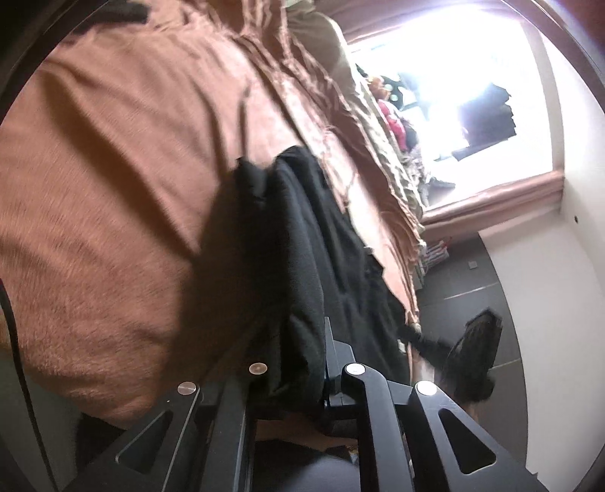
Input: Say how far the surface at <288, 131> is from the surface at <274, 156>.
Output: 131 mm
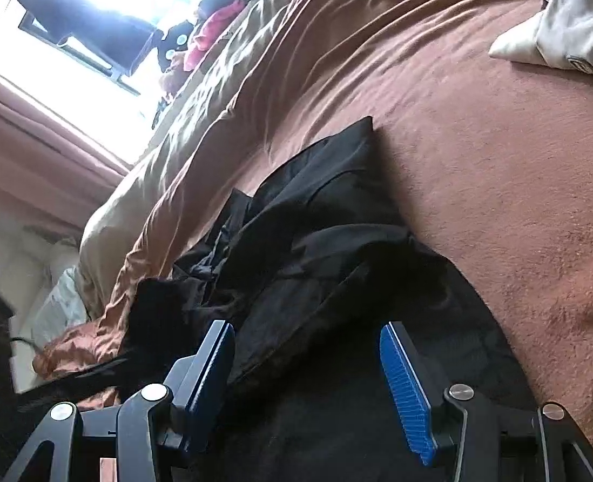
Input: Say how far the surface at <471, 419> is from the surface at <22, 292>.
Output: 1809 mm
